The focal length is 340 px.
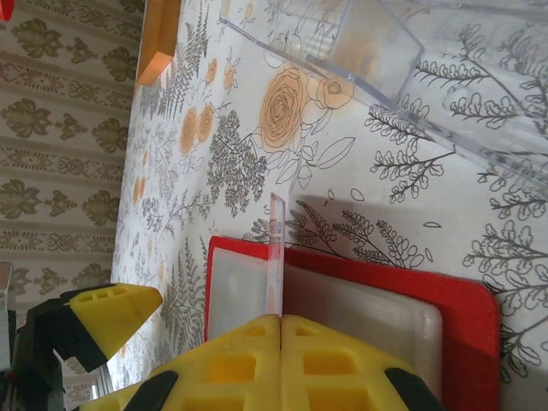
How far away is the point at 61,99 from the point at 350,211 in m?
0.666

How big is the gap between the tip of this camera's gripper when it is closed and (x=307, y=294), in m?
0.028

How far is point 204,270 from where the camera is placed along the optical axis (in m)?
0.221

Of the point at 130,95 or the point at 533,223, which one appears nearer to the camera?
the point at 533,223

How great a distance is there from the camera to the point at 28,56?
0.571 m

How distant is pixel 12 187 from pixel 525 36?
70.4 centimetres

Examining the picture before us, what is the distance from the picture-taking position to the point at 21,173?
56.9 cm

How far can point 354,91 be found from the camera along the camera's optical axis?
4.70 inches

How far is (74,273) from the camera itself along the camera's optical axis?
61.3cm

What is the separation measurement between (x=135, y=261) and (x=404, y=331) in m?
0.390

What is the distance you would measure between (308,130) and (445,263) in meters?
0.078

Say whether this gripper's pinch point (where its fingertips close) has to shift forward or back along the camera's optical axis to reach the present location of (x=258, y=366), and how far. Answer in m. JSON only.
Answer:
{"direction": "back", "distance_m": 0.027}

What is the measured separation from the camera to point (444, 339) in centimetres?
7.8

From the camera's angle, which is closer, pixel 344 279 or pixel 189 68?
pixel 344 279

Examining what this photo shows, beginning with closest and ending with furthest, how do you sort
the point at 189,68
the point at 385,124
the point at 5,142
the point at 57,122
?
1. the point at 385,124
2. the point at 189,68
3. the point at 5,142
4. the point at 57,122

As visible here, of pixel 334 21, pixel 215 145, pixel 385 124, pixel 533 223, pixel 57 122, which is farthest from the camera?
pixel 57 122

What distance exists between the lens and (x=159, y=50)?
0.354 metres

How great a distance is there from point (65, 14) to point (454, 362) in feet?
2.538

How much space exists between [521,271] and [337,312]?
2.01 inches

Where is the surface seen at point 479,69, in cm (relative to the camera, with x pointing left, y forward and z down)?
(-5.0, 8.2, -3.4)

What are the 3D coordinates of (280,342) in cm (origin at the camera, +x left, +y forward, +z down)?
(-0.1, 7.4, 3.1)

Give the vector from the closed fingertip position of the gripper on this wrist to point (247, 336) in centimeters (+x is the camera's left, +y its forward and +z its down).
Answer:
(0.8, -1.5, -0.5)

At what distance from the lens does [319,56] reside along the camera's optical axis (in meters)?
0.139

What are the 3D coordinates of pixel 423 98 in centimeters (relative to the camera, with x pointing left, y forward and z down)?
(-4.2, 9.5, -3.1)

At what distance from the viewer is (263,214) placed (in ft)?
0.539

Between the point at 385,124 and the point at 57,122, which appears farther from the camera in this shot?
the point at 57,122

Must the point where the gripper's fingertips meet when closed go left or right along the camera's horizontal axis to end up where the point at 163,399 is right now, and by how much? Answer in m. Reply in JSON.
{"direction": "left", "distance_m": 0.020}
